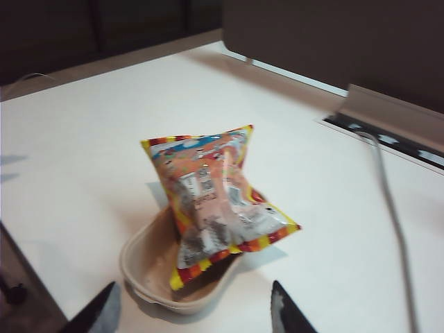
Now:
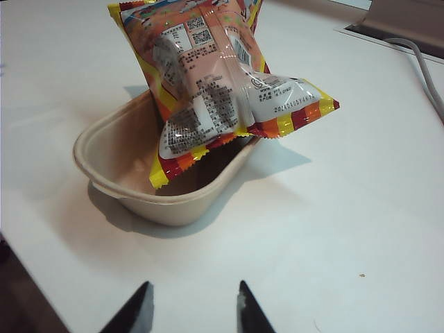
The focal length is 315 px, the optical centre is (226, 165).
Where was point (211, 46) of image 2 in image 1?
[213, 193]
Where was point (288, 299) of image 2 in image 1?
out of view
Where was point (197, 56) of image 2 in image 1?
[203, 201]
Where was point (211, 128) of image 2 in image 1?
[213, 248]
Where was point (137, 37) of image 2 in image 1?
[162, 172]
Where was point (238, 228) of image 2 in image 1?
[231, 315]
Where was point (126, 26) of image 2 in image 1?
[154, 160]
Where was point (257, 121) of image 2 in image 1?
[244, 240]
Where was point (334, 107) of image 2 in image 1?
[298, 229]
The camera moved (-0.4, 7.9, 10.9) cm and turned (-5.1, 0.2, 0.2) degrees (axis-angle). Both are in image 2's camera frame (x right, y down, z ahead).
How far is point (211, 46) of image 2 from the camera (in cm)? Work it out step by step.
In image 1: (213, 193)
Lens distortion: small
With the camera's turn undone = (213, 193) rotated by (5.1, -0.2, -0.2) degrees = (212, 165)
Shift in y = 165 - 46 = 119 px
Pixels from centre = 165 - 165 = 0 px
Depth = (focal length * move down - pixels from centre * move ahead) / shift = (315 * 7.9 - 0 * 10.9) / 119 = (2488.5 - 0) / 119 = 2488.5 / 119 = 20.9 cm
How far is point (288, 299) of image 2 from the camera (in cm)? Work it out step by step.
In image 1: out of view, so can't triangulate
Depth ≈ 19.2 cm
